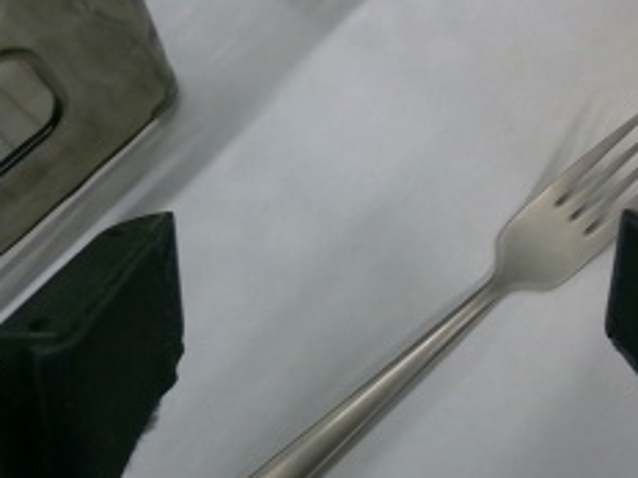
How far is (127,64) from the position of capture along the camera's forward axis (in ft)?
0.522

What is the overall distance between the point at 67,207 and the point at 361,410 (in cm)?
10.4

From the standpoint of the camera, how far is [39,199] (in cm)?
16.8

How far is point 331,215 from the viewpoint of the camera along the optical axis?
177mm

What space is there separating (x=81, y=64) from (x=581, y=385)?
0.154 meters

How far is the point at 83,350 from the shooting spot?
67 millimetres

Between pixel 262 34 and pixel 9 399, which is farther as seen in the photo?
pixel 262 34

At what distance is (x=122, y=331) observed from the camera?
77 millimetres

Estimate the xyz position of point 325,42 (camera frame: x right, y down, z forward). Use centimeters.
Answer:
(0.3, -6.6, 19.6)

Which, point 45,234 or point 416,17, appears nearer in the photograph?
point 45,234

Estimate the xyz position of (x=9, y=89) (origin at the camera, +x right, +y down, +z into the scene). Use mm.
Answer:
(-98, -48, 191)

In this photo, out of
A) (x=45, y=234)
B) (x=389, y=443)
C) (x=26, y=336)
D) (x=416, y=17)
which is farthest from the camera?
(x=416, y=17)

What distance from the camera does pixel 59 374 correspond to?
6.4 centimetres

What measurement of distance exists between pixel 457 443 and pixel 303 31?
0.136 meters

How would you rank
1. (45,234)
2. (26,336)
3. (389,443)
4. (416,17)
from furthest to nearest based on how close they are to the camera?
(416,17) → (45,234) → (389,443) → (26,336)

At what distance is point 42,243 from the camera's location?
6.96 inches

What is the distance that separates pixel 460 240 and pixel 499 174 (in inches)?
0.99

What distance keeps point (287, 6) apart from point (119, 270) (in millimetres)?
149

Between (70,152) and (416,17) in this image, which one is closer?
(70,152)

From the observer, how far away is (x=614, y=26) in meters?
0.195

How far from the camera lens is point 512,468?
15.4 cm

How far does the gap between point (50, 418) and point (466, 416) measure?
4.65 inches

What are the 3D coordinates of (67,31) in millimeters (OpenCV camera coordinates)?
(-57, -47, 135)
